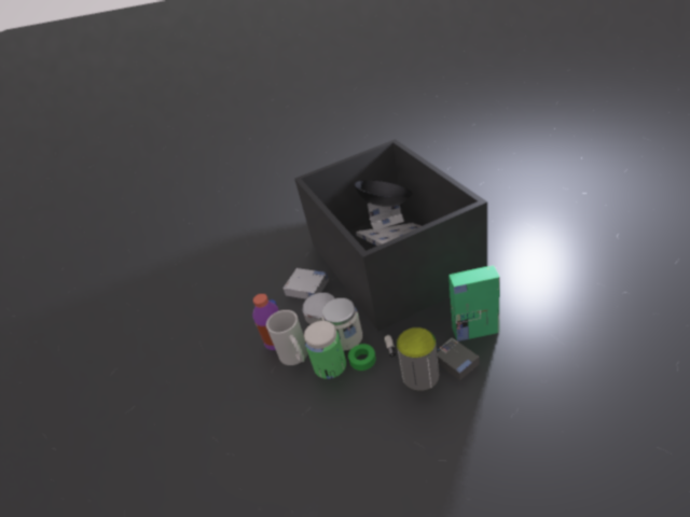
Seen from the camera, point (333, 336) lies at a depth of 100.5 centimeters.
Looking at point (567, 304) and the can located at (418, 359), what sits nearer the lens is the can located at (418, 359).
Of point (653, 30) and the box located at (474, 303), nearest the camera position is the box located at (474, 303).
